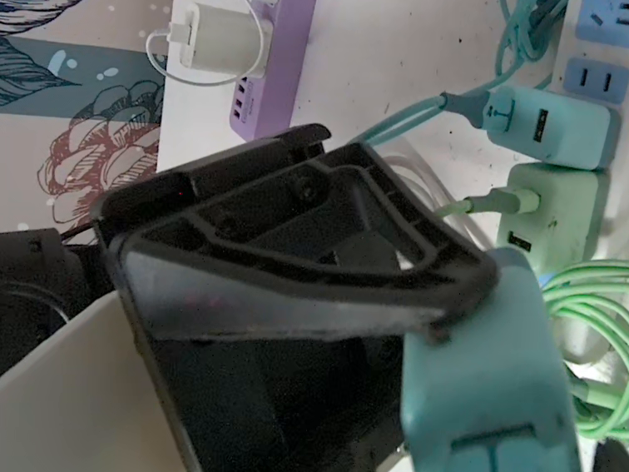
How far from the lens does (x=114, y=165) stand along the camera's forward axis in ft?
2.753

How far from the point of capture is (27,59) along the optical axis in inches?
29.68

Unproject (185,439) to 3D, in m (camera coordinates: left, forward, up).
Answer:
(0.027, 0.157, -0.044)

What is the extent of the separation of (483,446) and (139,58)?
31.58 inches

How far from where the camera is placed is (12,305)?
0.686ft

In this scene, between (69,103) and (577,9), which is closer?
(577,9)

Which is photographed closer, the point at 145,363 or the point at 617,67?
the point at 145,363

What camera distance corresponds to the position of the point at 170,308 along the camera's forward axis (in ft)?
0.455

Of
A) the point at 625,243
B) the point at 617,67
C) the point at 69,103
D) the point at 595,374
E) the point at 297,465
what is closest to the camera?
the point at 297,465

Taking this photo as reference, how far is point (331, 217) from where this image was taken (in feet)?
0.489

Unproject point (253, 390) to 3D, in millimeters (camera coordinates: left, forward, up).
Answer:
(13, 160, -36)

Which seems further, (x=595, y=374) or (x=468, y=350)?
(x=595, y=374)

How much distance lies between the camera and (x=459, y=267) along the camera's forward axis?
0.334 ft

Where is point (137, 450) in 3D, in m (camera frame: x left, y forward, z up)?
(0.039, 0.164, -0.047)

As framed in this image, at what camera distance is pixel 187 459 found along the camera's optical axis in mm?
165

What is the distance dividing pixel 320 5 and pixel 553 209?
1.037 feet

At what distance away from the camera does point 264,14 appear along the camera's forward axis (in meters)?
0.469

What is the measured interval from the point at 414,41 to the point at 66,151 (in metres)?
0.562

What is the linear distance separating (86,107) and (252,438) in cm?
71.7

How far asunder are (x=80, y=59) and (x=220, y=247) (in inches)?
28.55

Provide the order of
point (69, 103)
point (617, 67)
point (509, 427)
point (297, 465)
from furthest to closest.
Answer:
point (69, 103), point (617, 67), point (297, 465), point (509, 427)

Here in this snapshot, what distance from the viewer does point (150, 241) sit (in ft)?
0.455

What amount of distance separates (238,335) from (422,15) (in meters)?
0.293
